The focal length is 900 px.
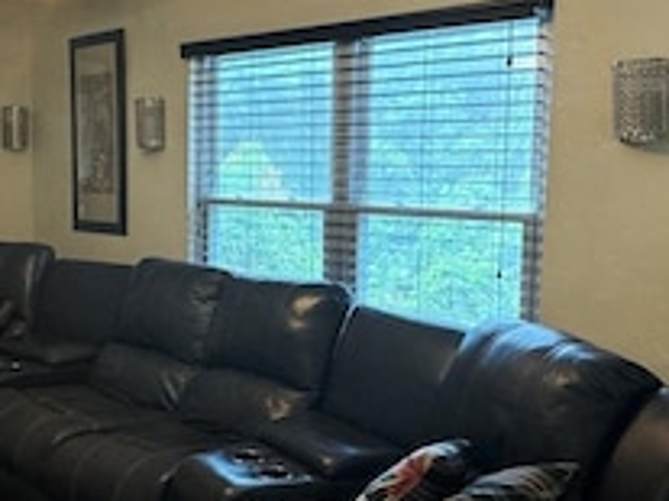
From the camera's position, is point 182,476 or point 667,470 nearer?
point 667,470

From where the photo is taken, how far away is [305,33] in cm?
369

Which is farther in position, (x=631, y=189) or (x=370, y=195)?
(x=370, y=195)

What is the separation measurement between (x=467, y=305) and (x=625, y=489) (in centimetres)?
138

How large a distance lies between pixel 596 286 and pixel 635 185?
340 mm

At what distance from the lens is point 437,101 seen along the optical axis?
11.1ft

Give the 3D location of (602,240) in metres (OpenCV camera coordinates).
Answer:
(0.82, -0.03, 2.97)

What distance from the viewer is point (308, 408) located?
9.89 feet

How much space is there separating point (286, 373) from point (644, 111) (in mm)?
1396

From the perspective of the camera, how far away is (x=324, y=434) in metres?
2.78

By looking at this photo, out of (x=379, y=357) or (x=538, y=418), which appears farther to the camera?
(x=379, y=357)

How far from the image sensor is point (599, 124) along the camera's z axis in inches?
117

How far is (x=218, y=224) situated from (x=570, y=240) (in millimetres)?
1727

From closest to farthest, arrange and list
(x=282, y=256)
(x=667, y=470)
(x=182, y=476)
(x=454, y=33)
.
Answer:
(x=667, y=470) < (x=182, y=476) < (x=454, y=33) < (x=282, y=256)

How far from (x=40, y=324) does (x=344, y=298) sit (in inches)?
63.2

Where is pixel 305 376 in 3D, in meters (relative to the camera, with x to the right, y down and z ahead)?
(-0.12, 0.43, 3.07)

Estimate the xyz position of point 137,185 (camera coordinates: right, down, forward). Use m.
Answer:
(-1.01, -0.33, 4.40)

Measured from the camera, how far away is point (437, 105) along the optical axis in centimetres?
339

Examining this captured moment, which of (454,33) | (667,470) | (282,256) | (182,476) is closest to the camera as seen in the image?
(667,470)

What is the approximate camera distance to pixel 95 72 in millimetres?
4554

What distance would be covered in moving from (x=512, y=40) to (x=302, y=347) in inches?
50.0

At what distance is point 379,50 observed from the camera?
139 inches

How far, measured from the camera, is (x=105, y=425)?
9.81 ft
